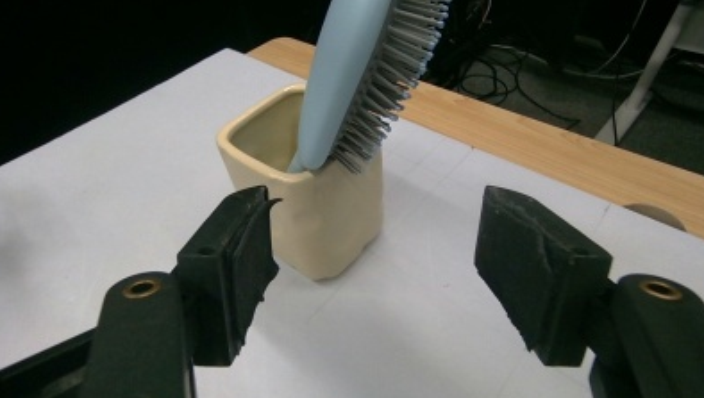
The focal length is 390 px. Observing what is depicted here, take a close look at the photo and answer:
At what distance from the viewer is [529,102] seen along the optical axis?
1.542 m

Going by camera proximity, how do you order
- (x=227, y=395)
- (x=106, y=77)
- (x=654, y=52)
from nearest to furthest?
(x=227, y=395)
(x=106, y=77)
(x=654, y=52)

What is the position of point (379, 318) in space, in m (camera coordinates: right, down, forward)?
(0.019, 0.081, 0.260)

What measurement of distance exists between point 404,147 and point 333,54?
0.795 feet

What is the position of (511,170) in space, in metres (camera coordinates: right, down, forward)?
(0.141, -0.025, 0.345)

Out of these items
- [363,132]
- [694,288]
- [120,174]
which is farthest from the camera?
[120,174]

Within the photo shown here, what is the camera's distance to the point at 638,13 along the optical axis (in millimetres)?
1279

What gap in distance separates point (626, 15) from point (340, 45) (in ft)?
5.406

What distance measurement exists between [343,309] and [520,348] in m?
0.114

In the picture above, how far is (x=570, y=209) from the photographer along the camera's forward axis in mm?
309

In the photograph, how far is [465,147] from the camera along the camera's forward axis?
37.2cm

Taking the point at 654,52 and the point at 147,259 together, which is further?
the point at 654,52

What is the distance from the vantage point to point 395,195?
33.6 cm

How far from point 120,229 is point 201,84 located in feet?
0.787

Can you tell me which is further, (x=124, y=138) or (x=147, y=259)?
(x=124, y=138)

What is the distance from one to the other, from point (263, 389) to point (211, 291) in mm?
193

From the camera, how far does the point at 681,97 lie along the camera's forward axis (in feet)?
4.860

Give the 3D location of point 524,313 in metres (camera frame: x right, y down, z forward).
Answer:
(0.037, 0.025, 0.084)

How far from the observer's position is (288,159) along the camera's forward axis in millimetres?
295

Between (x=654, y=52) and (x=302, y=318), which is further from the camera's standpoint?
(x=654, y=52)

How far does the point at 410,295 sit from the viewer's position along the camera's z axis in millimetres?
270

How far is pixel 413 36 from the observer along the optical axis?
139 millimetres

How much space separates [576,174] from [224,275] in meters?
0.373
